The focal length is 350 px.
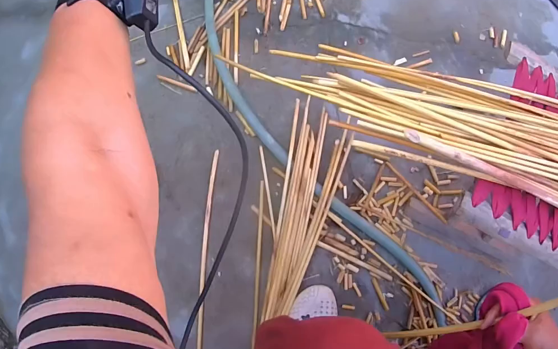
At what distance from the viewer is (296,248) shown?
26.28 inches

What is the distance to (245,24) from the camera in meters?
0.72

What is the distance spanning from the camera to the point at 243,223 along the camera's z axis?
0.70 meters

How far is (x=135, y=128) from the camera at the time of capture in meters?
0.24

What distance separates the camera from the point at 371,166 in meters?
0.67

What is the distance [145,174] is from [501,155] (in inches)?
15.60

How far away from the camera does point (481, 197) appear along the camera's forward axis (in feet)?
1.25

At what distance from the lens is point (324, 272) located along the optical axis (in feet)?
2.23

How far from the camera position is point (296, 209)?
0.67m

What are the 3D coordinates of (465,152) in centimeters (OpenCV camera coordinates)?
(21.9, -1.9, 36.4)

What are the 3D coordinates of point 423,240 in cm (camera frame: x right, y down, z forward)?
(29.2, 14.1, 65.4)

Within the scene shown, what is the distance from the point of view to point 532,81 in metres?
0.37

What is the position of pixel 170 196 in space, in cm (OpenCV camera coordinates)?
(-23.2, 5.2, 72.2)

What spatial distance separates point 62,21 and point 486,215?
0.50 m

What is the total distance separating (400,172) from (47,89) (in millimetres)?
622
